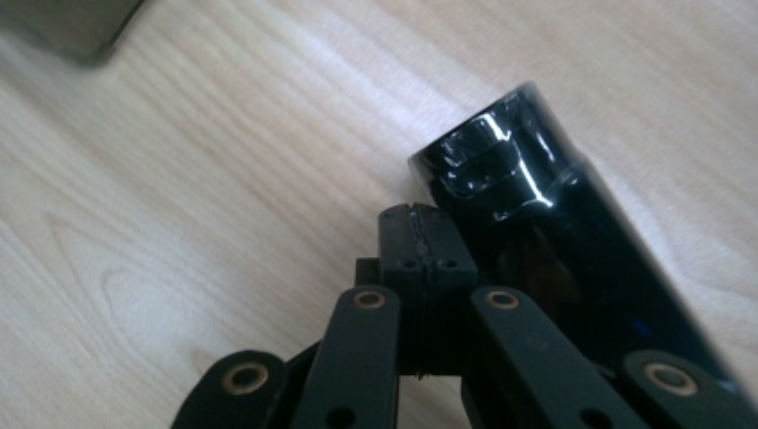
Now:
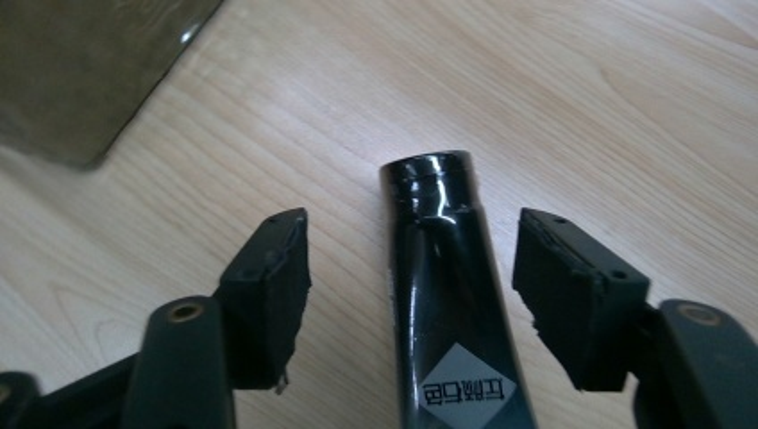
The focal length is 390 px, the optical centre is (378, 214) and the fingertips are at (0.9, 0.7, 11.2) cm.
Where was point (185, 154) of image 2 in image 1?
[220, 51]
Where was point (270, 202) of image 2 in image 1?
[339, 126]
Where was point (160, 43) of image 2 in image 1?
out of view
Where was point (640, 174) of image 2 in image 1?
out of view
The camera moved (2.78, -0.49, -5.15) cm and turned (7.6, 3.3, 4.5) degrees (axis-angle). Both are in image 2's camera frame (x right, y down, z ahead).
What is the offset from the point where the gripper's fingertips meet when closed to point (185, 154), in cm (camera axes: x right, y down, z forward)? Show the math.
In image 1: (220, 51)
Lens distortion: small
Corrected for the turn = (220, 51) rotated by (-7.6, -3.3, -4.5) degrees = (191, 119)
Parallax in y = 119 - 154 = -35 px
Pixels from centre = 119 - 214 = -95 px
Depth = (focal length × move down - pixels from centre × move ahead) / parallax = (390 × (-0.49) - (-95) × (-5.15)) / (-35) = (-191.1 - 489.25) / (-35) = -680.35 / (-35) = 19.4 cm
Right of the camera = (x - centre x) × depth / focal length = (185 - 378) × 19.4 / 390 = -9.6 cm
Down from the camera = (y - centre y) × depth / focal length = (154 - 214) × 19.4 / 390 = -3.0 cm
Offset = (right, down, depth) - fingertips = (-9.6, -3.0, 19.4) - (0.9, 0.7, 11.2) = (-10.5, -3.7, 8.2) cm
Would closing now pinch that exact spot? no
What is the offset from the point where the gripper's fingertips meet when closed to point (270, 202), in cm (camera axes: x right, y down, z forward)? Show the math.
In image 1: (339, 126)
Lens distortion: small
Corrected for the turn = (339, 126) rotated by (-7.6, -3.3, -4.5) degrees = (312, 183)
Parallax in x = 312 - 270 = 42 px
Pixels from centre = 312 - 378 = -66 px
Depth = (focal length × move right - pixels from centre × move ahead) / parallax = (390 × 2.78 - (-66) × (-5.15)) / 42 = (1084.2 - 339.9) / 42 = 744.3 / 42 = 17.7 cm
Right of the camera = (x - centre x) × depth / focal length = (270 - 378) × 17.7 / 390 = -4.9 cm
Down from the camera = (y - centre y) × depth / focal length = (202 - 214) × 17.7 / 390 = -0.5 cm
Offset = (right, down, depth) - fingertips = (-4.9, -0.5, 17.7) - (0.9, 0.7, 11.2) = (-5.8, -1.2, 6.5) cm
Would closing now pinch that exact spot? no
